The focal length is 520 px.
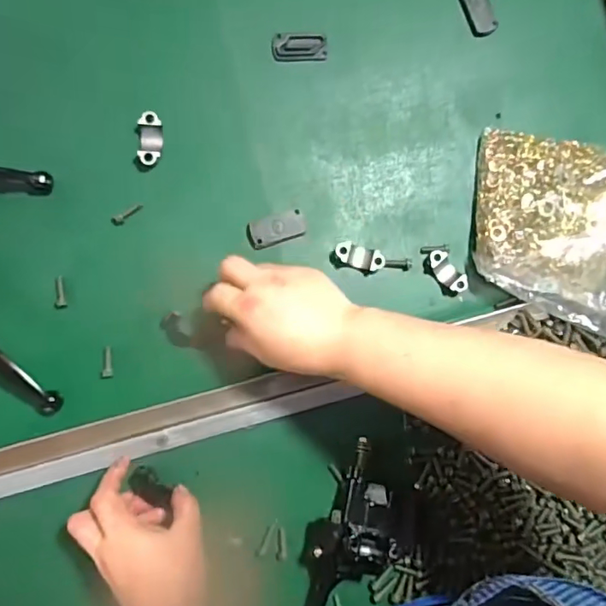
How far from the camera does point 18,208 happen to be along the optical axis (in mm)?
450

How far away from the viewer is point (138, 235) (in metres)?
0.46

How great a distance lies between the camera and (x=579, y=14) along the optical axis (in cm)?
47.1

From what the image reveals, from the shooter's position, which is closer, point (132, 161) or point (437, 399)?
point (437, 399)

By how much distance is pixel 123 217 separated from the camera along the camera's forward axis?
456 mm

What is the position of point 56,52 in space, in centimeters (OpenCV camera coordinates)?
(-21.4, -21.9, 46.4)

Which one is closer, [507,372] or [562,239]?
[507,372]

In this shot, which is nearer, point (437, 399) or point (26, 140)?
point (437, 399)

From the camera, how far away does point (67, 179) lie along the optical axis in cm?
45.5

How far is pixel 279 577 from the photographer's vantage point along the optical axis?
45.7 centimetres

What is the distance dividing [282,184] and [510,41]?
0.852ft

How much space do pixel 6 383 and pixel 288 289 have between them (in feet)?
0.84

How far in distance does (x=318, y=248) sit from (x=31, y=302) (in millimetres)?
243

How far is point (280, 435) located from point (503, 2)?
0.46m

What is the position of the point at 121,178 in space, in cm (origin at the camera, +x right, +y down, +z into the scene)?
(-15.5, -10.8, 45.6)

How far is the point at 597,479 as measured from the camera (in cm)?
25.8

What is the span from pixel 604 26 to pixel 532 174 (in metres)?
0.18

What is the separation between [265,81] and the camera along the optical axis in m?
0.46

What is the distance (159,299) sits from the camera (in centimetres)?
45.7

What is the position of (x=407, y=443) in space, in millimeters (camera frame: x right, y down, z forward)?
(94, 125, 466)

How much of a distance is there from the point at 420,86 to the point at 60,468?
18.18 inches
